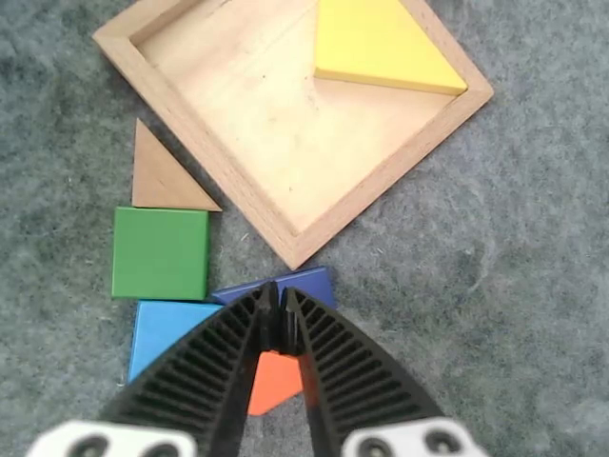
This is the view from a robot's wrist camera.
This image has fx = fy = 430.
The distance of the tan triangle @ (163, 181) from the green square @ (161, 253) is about 3.0 centimetres.
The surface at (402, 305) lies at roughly 19.9 centimetres from the camera.
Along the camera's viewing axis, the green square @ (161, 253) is 17.8 centimetres out.
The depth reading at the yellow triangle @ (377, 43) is 19.7 centimetres.
